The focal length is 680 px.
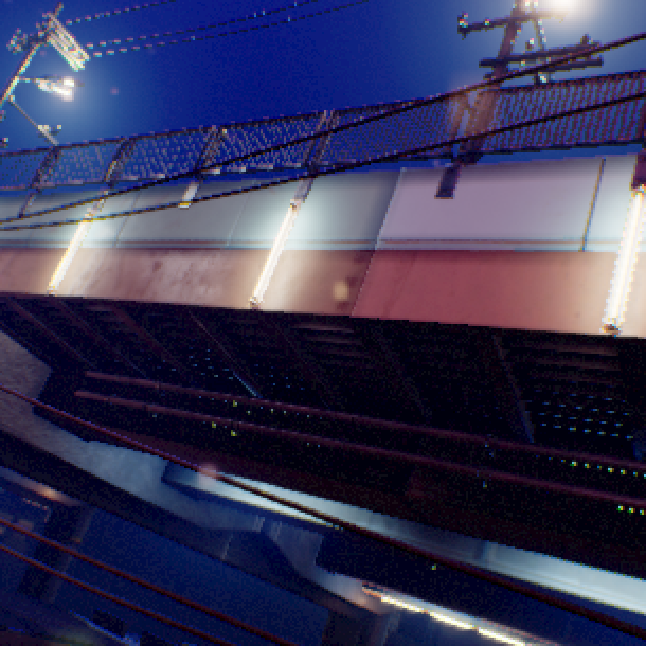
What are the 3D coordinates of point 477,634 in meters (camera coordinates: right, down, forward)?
(10.24, 20.95, 44.63)

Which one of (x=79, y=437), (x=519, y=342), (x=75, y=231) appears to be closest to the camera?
(x=519, y=342)

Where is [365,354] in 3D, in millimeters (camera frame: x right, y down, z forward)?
(658, 556, 11096)

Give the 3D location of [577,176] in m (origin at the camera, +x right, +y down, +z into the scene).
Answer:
(3.21, -1.83, 9.03)

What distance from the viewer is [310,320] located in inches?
397

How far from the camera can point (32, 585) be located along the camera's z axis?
160 ft

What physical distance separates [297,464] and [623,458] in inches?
221

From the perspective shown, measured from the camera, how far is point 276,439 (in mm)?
13244

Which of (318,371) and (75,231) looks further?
(75,231)

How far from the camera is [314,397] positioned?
13.4 m

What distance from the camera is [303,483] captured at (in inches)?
541

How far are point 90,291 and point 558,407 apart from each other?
27.7 feet

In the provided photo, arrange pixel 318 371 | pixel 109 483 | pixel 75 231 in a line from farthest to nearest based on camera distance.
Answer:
pixel 109 483 > pixel 75 231 > pixel 318 371

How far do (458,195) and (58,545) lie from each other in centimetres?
737

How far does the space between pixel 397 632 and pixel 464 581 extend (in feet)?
80.1

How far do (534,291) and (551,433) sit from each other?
3465 mm

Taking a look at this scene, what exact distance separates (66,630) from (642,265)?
1538 inches

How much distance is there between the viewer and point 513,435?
429 inches

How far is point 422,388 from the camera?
37.9 ft

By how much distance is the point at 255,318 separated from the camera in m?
10.7

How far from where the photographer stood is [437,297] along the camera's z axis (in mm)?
9042

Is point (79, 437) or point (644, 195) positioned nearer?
point (644, 195)

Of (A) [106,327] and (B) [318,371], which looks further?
(A) [106,327]
